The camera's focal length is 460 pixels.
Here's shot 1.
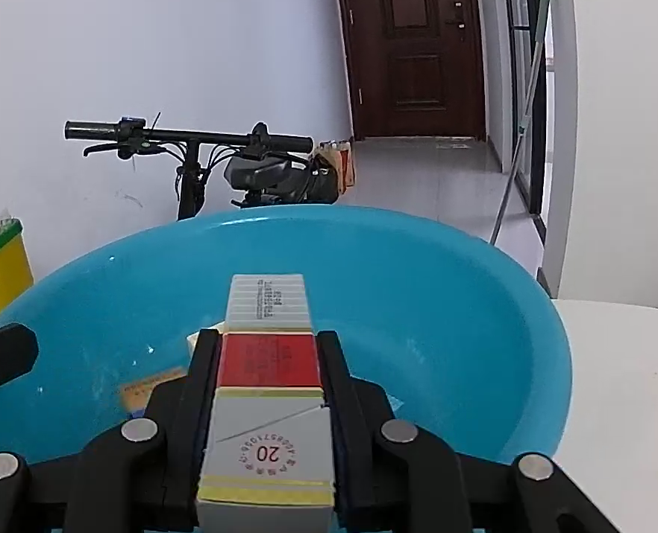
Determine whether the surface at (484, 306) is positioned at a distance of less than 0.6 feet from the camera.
No.
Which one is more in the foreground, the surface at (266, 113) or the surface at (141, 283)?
The surface at (141, 283) is nearer the lens.
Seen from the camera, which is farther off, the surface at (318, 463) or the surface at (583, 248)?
The surface at (583, 248) is further.
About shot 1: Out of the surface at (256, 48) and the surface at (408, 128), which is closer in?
The surface at (256, 48) is closer.
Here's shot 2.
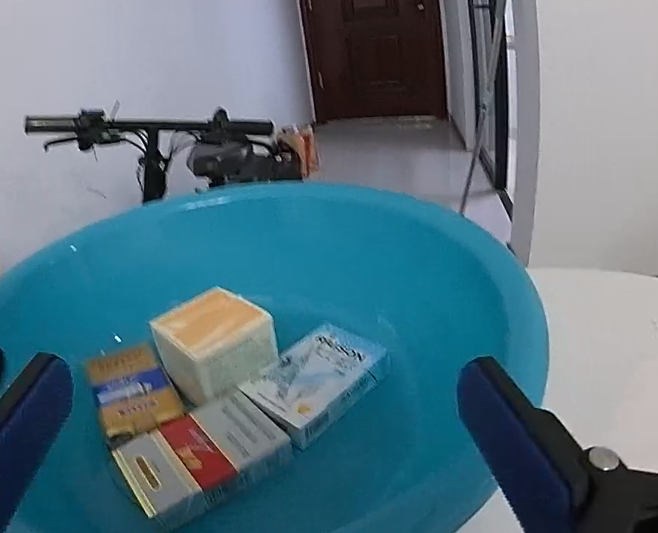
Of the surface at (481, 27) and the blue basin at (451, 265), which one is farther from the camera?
The surface at (481, 27).
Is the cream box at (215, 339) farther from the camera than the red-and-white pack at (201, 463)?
Yes.
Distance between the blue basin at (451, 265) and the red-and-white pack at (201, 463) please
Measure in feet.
Somewhere around 0.6 feet.
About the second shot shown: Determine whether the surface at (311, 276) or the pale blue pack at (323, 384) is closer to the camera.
the pale blue pack at (323, 384)
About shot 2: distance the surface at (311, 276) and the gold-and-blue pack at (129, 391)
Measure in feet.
approx 0.5 feet
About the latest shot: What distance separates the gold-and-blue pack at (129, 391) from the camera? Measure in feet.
Estimated at 0.9 feet.
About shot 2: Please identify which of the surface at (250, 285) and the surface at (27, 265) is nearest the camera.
the surface at (27, 265)
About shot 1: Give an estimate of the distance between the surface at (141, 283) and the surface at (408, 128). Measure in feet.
Roughly 12.7 feet in a straight line.
